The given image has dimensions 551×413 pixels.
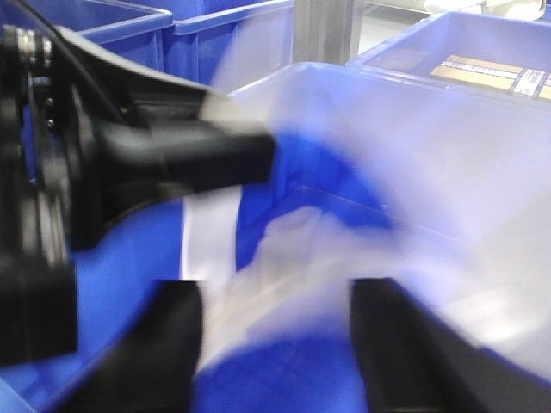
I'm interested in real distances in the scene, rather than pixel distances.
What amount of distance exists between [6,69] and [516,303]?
1.419ft

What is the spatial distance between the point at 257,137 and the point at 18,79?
0.10 m

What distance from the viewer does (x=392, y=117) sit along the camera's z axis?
0.45m

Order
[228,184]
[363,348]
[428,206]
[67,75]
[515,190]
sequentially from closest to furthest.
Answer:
[363,348]
[67,75]
[228,184]
[515,190]
[428,206]

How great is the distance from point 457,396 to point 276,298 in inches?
13.45

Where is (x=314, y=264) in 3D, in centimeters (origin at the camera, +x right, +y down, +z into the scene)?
(4.1, 7.4, 43.9)

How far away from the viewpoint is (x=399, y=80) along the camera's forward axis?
1.431ft

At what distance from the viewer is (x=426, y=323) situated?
3.52 inches

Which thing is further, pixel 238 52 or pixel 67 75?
pixel 238 52

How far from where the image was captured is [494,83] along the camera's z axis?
693 millimetres

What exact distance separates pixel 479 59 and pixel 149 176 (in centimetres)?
79.8

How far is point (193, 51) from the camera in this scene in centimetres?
59.5

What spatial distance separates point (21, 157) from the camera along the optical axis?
138 mm

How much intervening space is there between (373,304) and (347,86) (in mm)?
390

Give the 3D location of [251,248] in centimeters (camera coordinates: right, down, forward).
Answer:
(-2.5, 5.9, 45.7)

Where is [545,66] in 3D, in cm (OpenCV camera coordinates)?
(47.5, -22.4, 75.3)

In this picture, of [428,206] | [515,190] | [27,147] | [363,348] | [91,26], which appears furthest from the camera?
[91,26]

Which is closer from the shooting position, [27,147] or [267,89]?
[27,147]

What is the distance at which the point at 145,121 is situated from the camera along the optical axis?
0.17 m

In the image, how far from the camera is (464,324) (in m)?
0.38

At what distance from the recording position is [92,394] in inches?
2.92

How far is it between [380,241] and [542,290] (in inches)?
6.19

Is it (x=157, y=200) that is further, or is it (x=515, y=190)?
(x=515, y=190)
